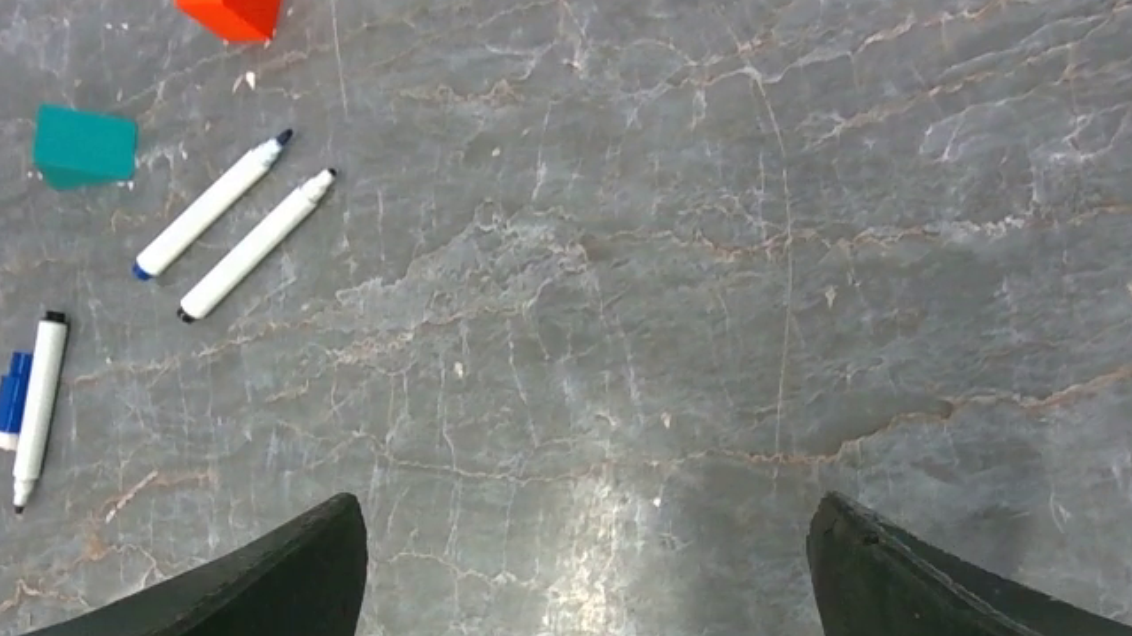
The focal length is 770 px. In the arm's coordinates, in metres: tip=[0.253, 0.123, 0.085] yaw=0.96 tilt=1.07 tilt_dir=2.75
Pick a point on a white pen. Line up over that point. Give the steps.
White pen: pixel (257, 243)
Where the gripper would land: (685, 514)
Offset right in the picture ~ -0.158 m
Offset up in the picture ~ 0.099 m
Picture right, in the arm's axes = (cos(yaw), sin(yaw)) = (cos(0.96), sin(0.96)) = (0.574, 0.819)
Picture up, in the arm's axes = (-sin(yaw), cos(yaw)) = (-0.819, 0.574)
Move = offset right * picture right + offset up * picture up = -0.158 * (0.574, 0.819) + 0.099 * (-0.819, 0.574) = (-0.172, -0.073) m
Goal = tip + move = (0.253, 0.123) + (-0.172, -0.073) = (0.081, 0.050) m
Distance to move = sqrt((-0.172)**2 + (-0.073)**2) = 0.187 m
Lined up before moving (within 0.02 m)? 0.187 >= 0.02, so no
